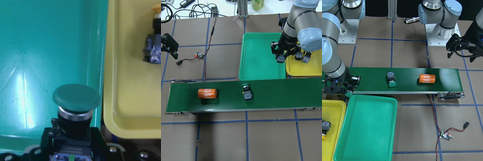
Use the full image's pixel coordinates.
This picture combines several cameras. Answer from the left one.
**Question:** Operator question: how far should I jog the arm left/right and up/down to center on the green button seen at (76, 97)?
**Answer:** Along its own axes, the gripper should go toward the green button seen at (76, 97) by 0.3 cm right and 4.6 cm up.

